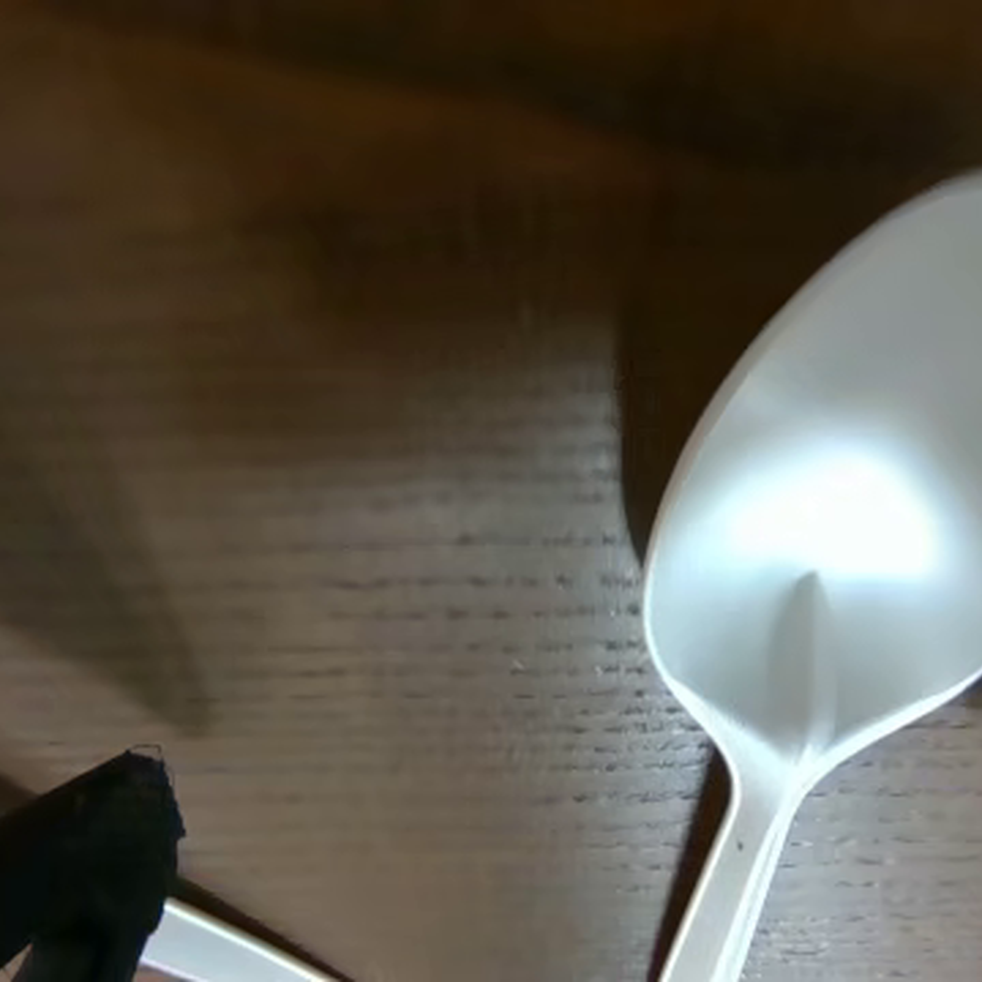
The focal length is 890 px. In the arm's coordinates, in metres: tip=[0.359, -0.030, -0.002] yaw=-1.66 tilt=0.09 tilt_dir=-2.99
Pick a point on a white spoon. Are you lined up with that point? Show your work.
White spoon: at (909, 451)
Spot straight below the gripper: (572, 739)
Error right in the picture ≈ 0.028 m
Error up in the picture ≈ 0.043 m
Picture right, in the arm's axes = (cos(yaw), sin(yaw)) = (cos(-1.66), sin(-1.66)) = (-0.089, -0.996)
Picture up, in the arm's axes = (-sin(yaw), cos(yaw)) = (0.996, -0.089)
Move = error right × picture right + error up × picture up = 0.028 × (-0.089, -0.996) + 0.043 × (0.996, -0.089) = (0.040, -0.032) m
Target = tip + move = (0.359, -0.030) + (0.040, -0.032) = (0.399, -0.062) m
Length of the move = √(0.040² + (-0.032)²) = 0.051 m
Lined up (within 0.02 m)? 0.051 ≥ 0.02, so no
